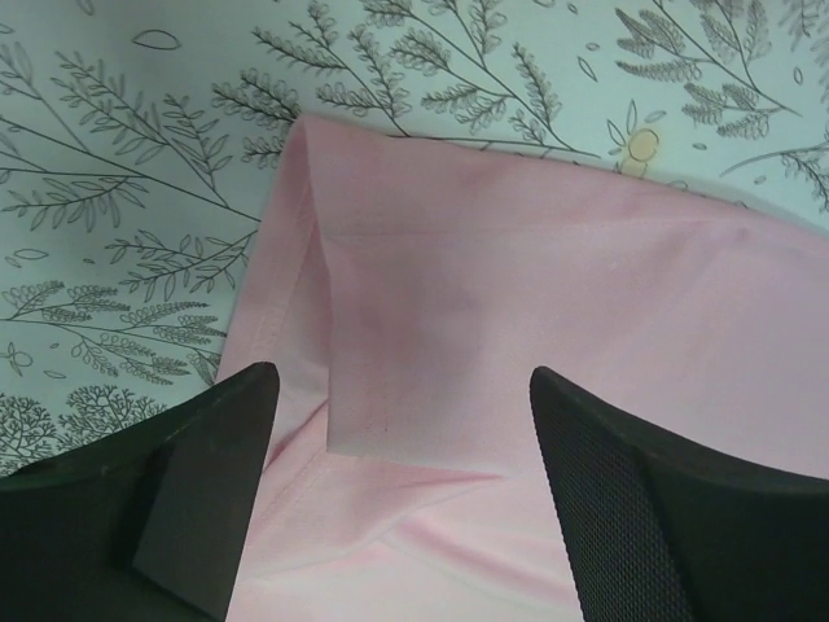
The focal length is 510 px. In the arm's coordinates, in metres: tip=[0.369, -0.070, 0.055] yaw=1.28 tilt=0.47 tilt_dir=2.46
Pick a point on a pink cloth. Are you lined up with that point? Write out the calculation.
Pink cloth: at (424, 271)
Spot straight below the gripper: (384, 332)
Gap right in the image: about 0.015 m
Gap up in the image: about 0.018 m
Image right, in the arm's axes = (cos(yaw), sin(yaw)) = (cos(1.28), sin(1.28)) = (0.287, 0.958)
Image up, in the arm's axes = (-sin(yaw), cos(yaw)) = (-0.958, 0.287)
Move = gap right * image right + gap up * image up = 0.015 * (0.287, 0.958) + 0.018 * (-0.958, 0.287) = (-0.013, 0.020) m
Target = tip + move = (0.369, -0.070) + (-0.013, 0.020) = (0.356, -0.050) m
Length of the move = sqrt((-0.013)^2 + 0.020^2) = 0.024 m
Lined up (within 0.02 m)? 0.024 >= 0.02, so no
